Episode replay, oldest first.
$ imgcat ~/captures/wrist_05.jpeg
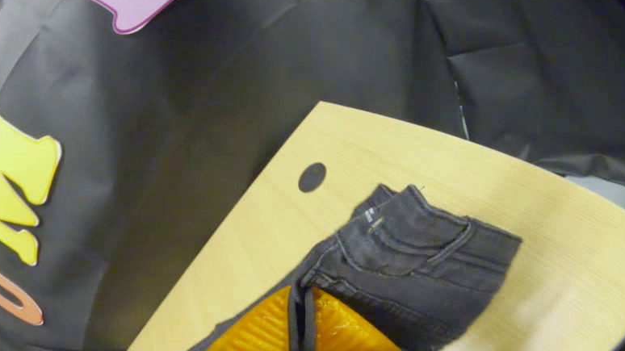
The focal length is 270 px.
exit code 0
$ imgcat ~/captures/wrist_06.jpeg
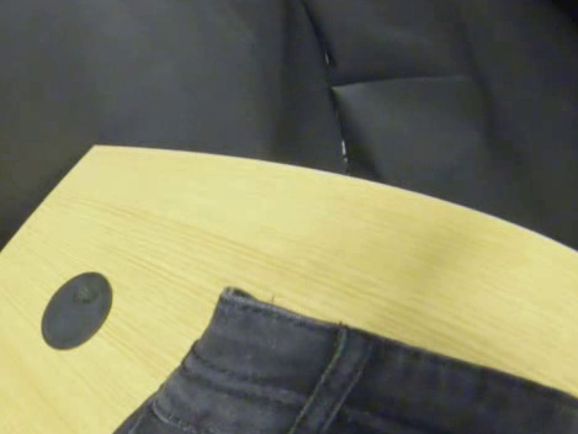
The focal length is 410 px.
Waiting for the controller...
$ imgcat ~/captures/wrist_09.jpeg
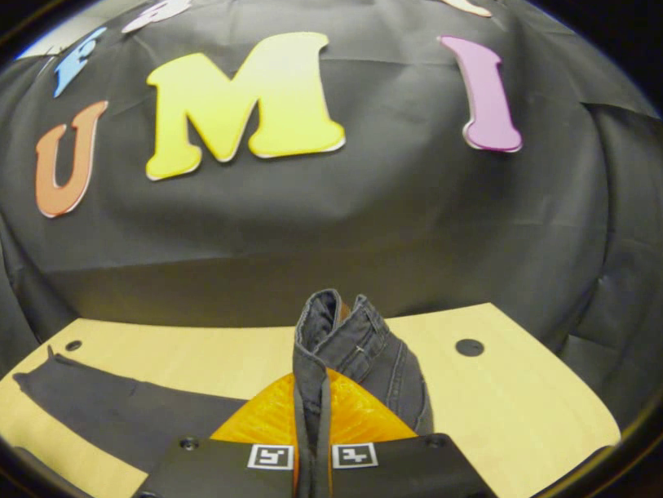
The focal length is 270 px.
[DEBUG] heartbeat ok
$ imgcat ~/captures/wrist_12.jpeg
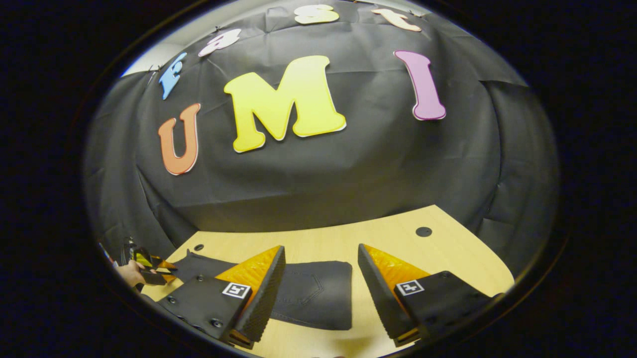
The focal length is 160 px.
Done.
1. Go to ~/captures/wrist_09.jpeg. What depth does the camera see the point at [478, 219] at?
Looks like 565 millimetres.
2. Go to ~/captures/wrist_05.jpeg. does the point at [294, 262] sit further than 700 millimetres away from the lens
no
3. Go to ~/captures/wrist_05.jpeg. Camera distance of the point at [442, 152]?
266 millimetres or so.
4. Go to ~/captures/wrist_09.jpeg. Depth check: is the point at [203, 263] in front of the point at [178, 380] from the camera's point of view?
no
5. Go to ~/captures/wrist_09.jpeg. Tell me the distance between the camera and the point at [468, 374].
It's 398 millimetres away.
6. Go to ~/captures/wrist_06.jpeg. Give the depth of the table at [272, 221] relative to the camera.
201 millimetres.
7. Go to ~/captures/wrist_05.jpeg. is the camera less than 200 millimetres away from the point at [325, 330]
yes
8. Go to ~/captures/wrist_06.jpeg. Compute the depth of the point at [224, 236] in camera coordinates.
It's about 203 millimetres away.
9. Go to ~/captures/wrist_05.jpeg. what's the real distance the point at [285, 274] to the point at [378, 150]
About 224 millimetres apart.
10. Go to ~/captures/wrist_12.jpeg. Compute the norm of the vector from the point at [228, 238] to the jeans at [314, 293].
Around 507 millimetres, point to point.
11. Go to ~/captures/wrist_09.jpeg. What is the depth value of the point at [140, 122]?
The camera is 472 millimetres from the point at [140, 122].
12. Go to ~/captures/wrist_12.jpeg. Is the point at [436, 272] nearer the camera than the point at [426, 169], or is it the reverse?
Closer: the point at [436, 272]
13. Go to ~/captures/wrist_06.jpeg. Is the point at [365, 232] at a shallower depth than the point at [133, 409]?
no
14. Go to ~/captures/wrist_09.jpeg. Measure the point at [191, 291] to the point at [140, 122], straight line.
Somewhere around 537 millimetres.
